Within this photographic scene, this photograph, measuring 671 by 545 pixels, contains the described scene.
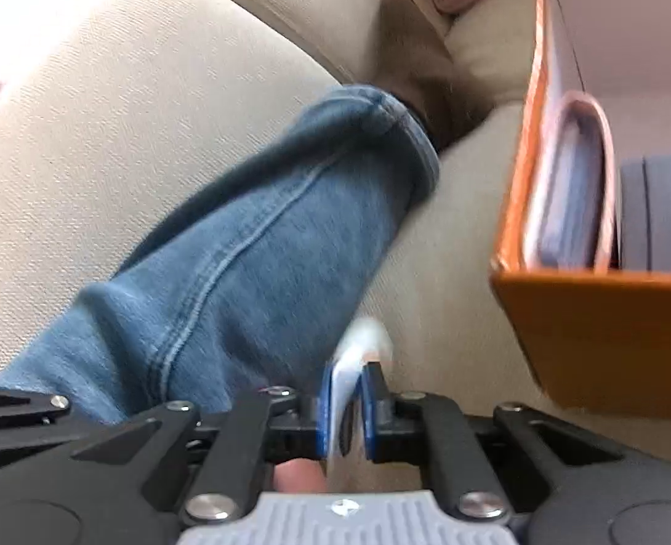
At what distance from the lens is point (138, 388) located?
0.227 metres

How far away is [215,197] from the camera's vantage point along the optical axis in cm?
29.5

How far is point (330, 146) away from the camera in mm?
289

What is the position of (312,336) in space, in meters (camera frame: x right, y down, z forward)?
(-0.013, 0.036, 0.259)

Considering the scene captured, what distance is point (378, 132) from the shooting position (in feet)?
0.950

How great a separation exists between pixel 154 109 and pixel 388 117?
19.1cm

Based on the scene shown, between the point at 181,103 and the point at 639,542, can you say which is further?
the point at 181,103

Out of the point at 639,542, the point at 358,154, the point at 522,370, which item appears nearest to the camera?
the point at 639,542

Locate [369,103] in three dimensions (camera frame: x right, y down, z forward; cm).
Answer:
(2.2, -11.1, 28.5)

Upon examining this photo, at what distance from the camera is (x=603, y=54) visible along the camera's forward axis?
9.49 inches

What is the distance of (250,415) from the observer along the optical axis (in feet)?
0.293

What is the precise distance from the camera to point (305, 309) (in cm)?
25.7

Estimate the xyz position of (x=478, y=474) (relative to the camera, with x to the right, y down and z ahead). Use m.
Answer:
(0.023, 0.032, 0.066)

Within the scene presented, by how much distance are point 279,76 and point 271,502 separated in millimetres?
375

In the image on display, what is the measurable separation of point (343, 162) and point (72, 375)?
0.209m

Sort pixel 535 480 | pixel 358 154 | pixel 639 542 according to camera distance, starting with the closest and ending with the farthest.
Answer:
pixel 639 542, pixel 535 480, pixel 358 154

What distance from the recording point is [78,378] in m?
0.221

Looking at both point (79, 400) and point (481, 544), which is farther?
point (79, 400)

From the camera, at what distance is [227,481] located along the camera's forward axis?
0.065m

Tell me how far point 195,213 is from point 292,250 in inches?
3.31

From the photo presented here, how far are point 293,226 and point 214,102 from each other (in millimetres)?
163

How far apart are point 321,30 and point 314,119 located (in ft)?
0.541

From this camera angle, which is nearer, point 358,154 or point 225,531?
point 225,531
